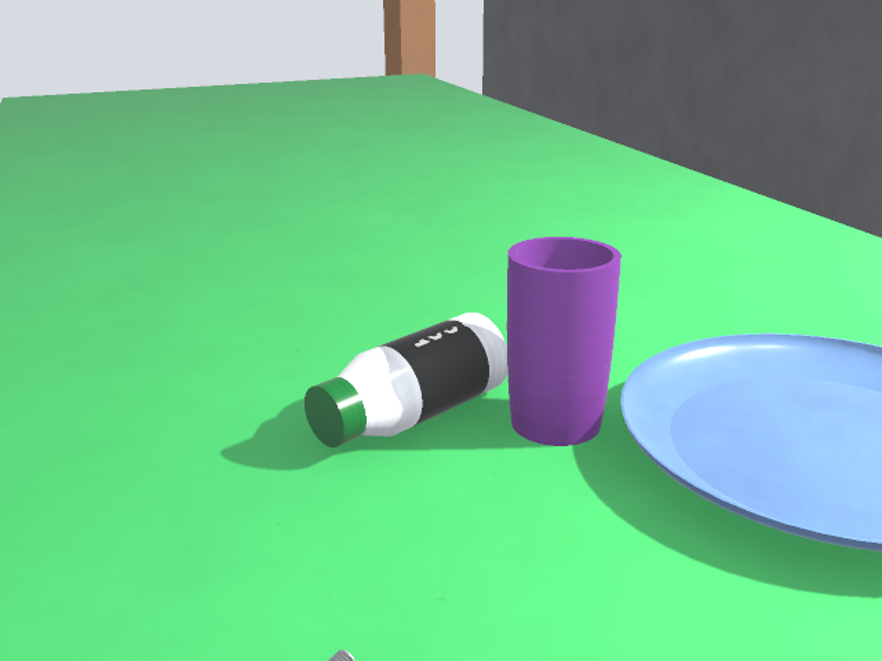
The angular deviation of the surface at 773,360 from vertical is 64 degrees.
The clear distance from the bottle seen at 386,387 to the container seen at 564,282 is 0.9 cm.
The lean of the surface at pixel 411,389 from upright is 23 degrees.
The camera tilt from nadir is 67 degrees.
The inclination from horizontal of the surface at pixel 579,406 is 86 degrees.
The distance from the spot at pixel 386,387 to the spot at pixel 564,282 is 9.4 cm.
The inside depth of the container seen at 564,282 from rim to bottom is 8.7 cm.
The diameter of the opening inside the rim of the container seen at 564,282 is 4.5 cm.
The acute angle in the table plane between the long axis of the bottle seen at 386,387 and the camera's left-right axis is 44 degrees.
